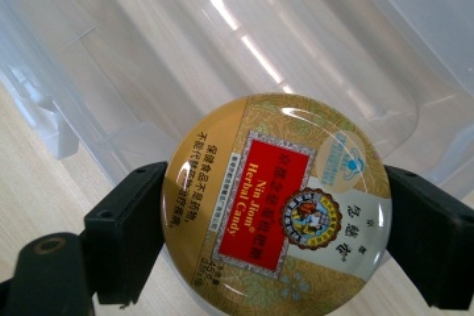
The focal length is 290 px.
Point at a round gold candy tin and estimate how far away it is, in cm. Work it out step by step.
Pixel: (278, 202)
Opposite edges: (162, 204), (390, 204)
Apparent size = 390 − 162 = 228 px
Actual size ≈ 5.9 cm
Depth = focal length × actual size / apparent size = 290 × 5.9 / 228 = 7.5 cm
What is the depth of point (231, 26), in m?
0.221
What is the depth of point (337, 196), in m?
0.073
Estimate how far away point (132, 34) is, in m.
0.220
